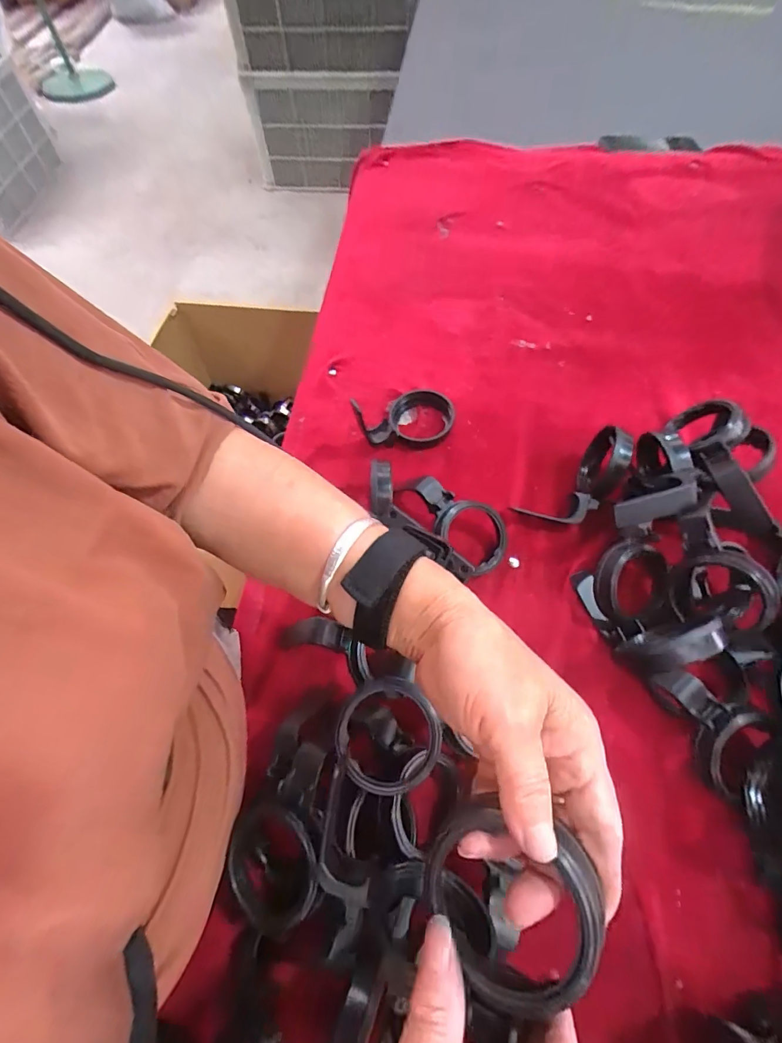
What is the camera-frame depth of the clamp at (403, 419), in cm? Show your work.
Edge pixels: (360, 429), (455, 413)
Physical size across the line of sight ≈ 10.7 cm
Size in pixels = √((455 − 360)² + (429 − 413)²) = 96 px
Focal length ≈ 450 px
Depth = focal length × physical size / size in pixels = 450 × 10.7 / 96 = 50.2 cm
